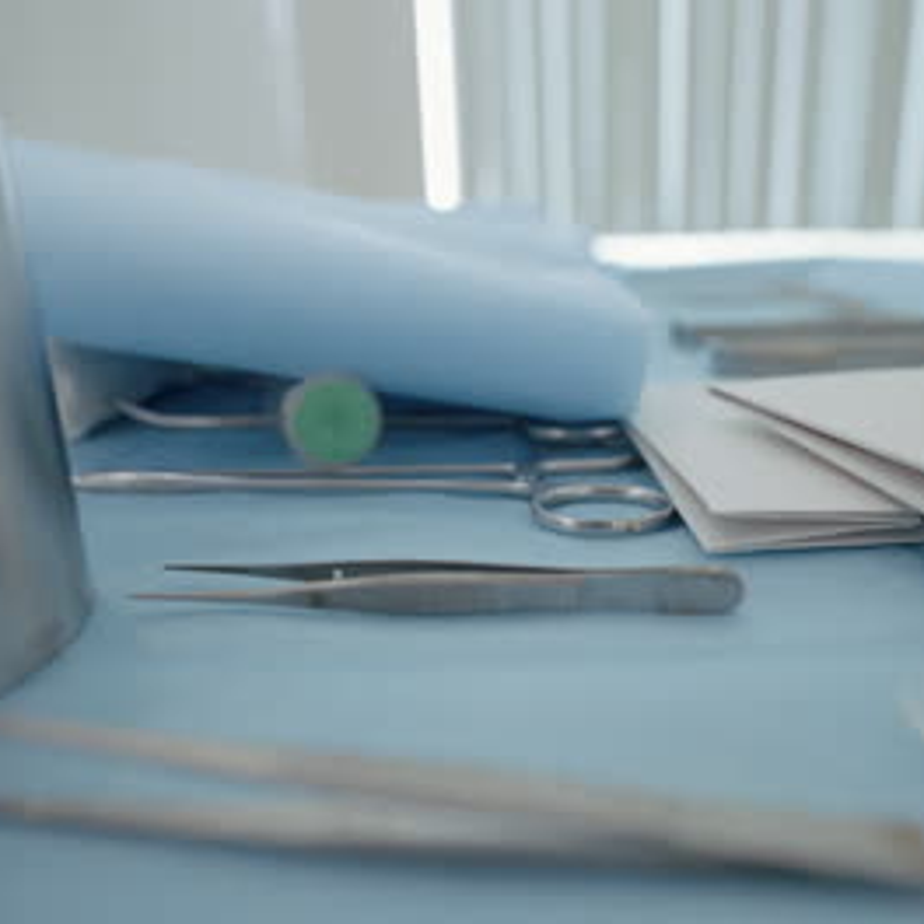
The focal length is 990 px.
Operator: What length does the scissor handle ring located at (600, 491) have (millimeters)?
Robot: roughly 34 mm
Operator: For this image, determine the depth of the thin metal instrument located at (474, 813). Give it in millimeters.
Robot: roughly 131 mm
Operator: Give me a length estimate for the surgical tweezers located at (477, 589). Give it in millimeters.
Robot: roughly 113 mm
